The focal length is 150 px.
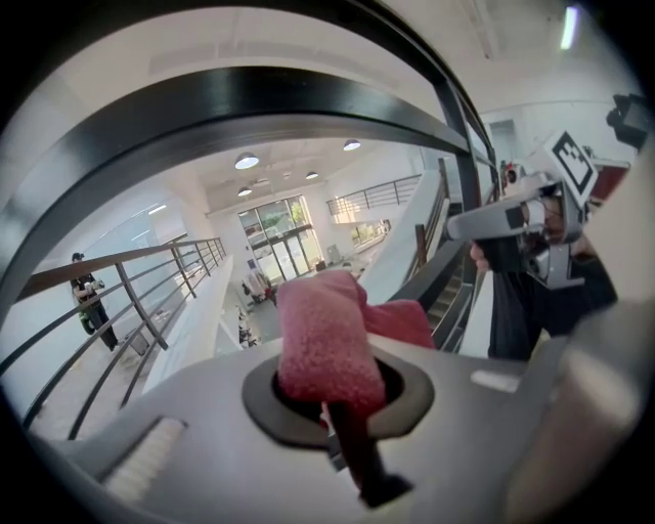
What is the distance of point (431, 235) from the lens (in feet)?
9.406

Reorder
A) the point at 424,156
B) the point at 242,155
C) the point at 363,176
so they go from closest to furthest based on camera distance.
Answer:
the point at 242,155
the point at 424,156
the point at 363,176

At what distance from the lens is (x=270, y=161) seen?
16.620 ft

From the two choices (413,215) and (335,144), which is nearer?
(413,215)

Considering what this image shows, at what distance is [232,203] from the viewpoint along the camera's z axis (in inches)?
222.15

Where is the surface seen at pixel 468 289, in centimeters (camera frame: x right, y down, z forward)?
(34.3, 8.3, 29.9)

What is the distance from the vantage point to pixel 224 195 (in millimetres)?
5389

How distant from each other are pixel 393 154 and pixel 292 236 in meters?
5.628

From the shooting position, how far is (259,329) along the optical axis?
4.981 m

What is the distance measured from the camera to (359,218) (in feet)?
21.133

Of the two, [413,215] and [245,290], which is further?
[245,290]

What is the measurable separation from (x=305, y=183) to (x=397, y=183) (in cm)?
424.4

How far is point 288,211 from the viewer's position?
7251 mm

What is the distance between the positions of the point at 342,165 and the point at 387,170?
231.5 centimetres

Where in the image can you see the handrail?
[205,113]

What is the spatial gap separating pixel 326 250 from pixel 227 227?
481.5cm

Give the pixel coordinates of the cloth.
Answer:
(321, 343)

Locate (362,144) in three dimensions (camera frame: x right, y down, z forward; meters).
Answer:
(1.218, -3.993, 4.787)

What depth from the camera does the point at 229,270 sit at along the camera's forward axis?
4.426 m
